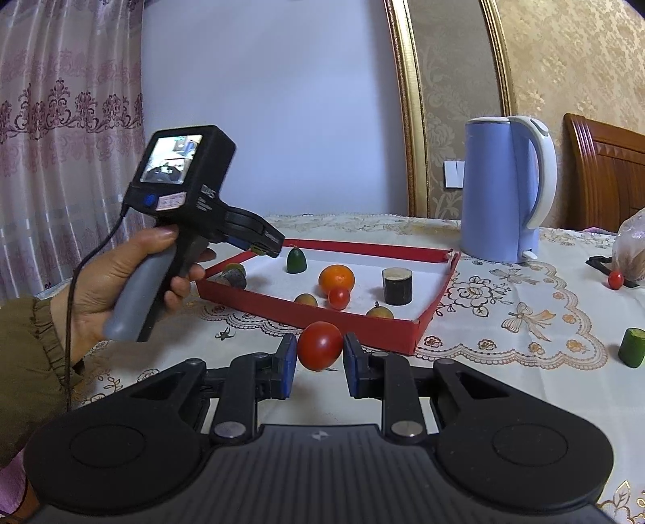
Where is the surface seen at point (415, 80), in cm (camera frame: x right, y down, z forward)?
(31.6, -62.1, 81.0)

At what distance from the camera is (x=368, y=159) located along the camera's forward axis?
105.6 centimetres

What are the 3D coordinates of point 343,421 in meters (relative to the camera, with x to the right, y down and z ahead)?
(0.017, 0.106, 0.191)

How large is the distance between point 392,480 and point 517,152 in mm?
475

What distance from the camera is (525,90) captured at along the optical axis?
2.441 feet

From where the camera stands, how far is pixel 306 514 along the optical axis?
36 millimetres

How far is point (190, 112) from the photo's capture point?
1165 mm

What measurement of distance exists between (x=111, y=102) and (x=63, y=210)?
0.60 metres

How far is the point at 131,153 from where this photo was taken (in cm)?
122.4

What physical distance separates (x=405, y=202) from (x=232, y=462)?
111.9cm

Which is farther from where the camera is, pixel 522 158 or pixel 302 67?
pixel 302 67

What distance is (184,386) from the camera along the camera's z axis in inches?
2.81

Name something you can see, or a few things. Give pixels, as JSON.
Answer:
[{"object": "small red tomato", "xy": [616, 279]}, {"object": "plastic bag", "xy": [633, 246]}]

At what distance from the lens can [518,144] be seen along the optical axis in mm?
352

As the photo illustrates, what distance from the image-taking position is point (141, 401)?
5.9 centimetres

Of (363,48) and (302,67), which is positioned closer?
(363,48)

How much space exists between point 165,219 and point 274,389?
18.3 centimetres

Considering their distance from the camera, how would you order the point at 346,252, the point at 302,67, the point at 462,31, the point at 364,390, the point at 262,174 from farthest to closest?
1. the point at 262,174
2. the point at 302,67
3. the point at 462,31
4. the point at 346,252
5. the point at 364,390
